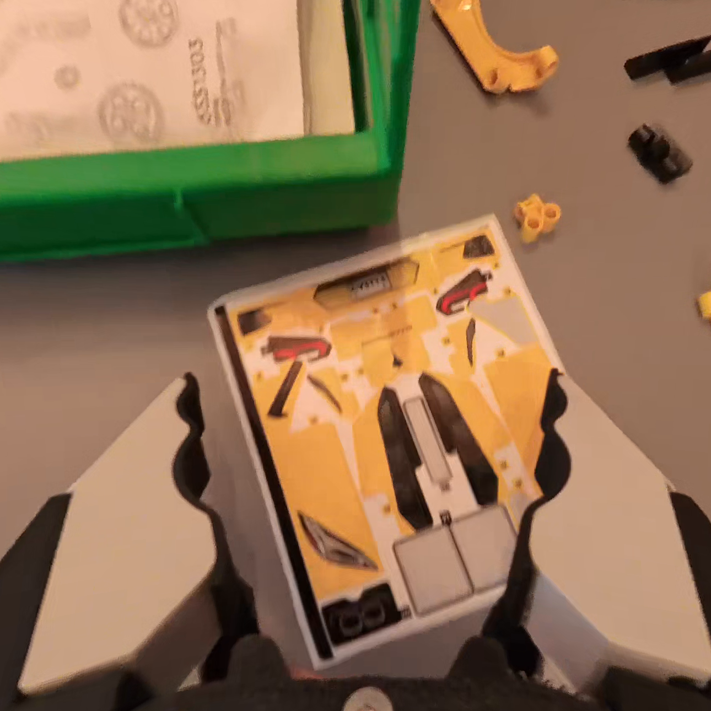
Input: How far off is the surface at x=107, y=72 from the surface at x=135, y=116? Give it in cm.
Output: About 1.5 centimeters.
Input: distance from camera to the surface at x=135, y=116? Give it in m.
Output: I'd say 0.155 meters.
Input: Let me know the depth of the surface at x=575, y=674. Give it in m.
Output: The depth is 0.058 meters.
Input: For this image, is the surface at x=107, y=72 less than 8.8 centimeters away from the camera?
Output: no
